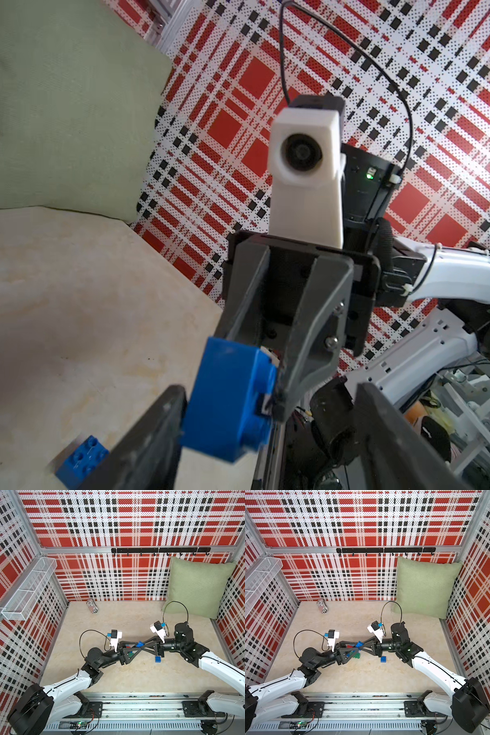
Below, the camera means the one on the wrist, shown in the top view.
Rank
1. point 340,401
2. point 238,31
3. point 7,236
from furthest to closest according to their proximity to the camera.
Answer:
point 238,31, point 7,236, point 340,401

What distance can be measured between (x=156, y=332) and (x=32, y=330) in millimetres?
171

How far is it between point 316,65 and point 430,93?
10.81 inches

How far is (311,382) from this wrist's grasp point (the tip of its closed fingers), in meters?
0.039

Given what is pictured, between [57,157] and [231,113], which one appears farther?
[231,113]

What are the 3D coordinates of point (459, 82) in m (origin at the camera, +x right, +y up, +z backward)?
(0.497, 0.351, -0.589)

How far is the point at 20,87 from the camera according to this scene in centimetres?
41.6

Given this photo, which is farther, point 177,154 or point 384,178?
point 177,154

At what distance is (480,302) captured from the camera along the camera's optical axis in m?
0.363

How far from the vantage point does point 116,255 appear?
23.34 inches

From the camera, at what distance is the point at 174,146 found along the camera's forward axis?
2.473ft

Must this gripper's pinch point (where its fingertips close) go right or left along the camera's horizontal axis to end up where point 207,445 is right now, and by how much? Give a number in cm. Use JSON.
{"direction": "left", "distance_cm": 2.0}

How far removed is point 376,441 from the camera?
0.244 feet

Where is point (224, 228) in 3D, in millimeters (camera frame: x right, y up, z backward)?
(-51, 42, -752)

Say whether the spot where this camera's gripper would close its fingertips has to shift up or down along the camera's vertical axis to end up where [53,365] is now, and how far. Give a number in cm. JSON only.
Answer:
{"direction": "down", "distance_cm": 8.2}

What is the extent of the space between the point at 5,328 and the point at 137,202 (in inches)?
16.87

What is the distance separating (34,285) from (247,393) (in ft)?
1.451

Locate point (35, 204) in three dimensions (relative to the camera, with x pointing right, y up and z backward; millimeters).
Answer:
(-375, 68, -532)

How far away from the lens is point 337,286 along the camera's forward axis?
5.35 inches

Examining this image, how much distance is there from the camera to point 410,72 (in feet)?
2.000

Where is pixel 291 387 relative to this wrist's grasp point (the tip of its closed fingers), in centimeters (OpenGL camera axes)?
(0.9, 0.0, -0.7)

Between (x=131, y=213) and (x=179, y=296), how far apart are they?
25.3cm

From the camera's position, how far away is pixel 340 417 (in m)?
0.388

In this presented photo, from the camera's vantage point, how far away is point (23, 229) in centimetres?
48.9

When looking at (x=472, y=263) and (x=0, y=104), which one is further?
(x=0, y=104)

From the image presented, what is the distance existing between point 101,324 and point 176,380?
0.137m

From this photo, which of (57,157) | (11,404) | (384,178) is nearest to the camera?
(384,178)
